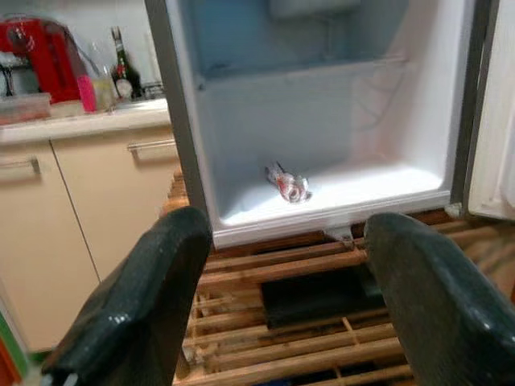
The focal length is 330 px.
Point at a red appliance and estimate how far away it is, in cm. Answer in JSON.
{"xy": [45, 42], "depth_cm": 107.5}
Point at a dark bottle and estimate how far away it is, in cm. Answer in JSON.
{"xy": [125, 76], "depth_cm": 111.9}
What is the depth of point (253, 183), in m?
0.574
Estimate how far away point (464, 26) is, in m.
0.396
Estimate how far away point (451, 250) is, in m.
0.070
